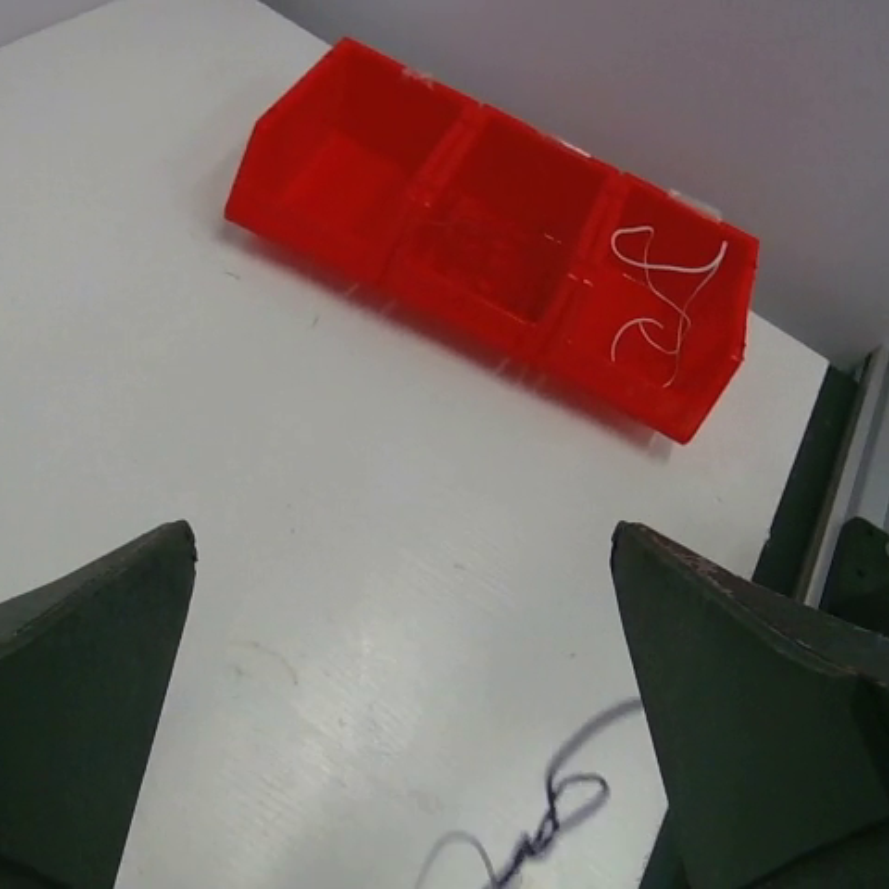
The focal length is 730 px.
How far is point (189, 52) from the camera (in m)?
0.63
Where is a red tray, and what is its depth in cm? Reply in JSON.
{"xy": [528, 250], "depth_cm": 59.5}
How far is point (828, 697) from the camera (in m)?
0.07
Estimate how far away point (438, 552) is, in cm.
44.1
